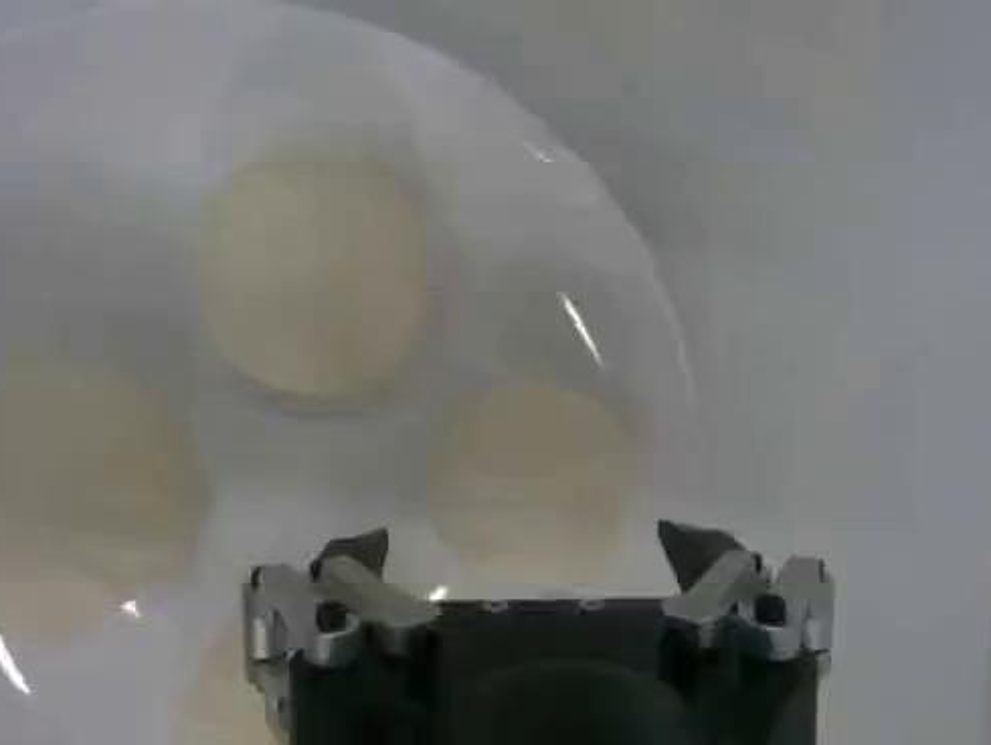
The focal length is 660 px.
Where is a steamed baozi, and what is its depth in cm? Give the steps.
Pixel: (312, 270)
Edges: (313, 160), (313, 397)
Span in pixels = 397 − 160 = 237 px
True span ≈ 8.1 cm
Depth = focal length × true span ÷ span in pixels = 660 × 8.1 ÷ 237 = 22.6 cm
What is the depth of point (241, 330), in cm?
22.3
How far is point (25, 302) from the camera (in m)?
0.203
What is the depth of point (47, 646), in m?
0.206
